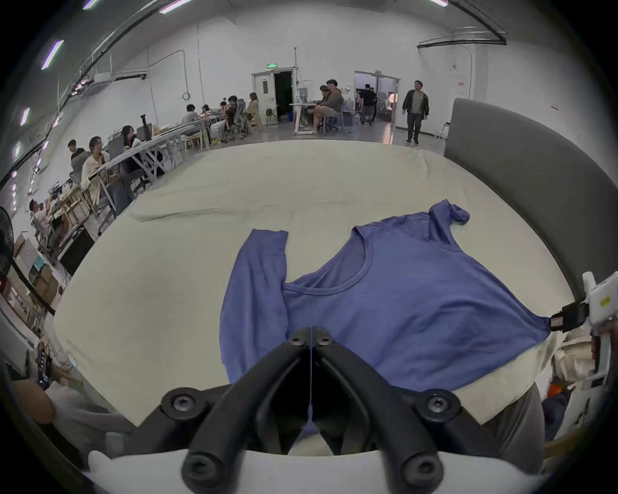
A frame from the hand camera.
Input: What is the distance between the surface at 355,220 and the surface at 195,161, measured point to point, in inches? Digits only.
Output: 43.7
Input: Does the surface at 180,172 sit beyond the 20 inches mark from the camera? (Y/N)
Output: Y
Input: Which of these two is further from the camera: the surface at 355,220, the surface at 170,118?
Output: surface at 170,118
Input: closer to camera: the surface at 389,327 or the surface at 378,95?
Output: surface at 389,327
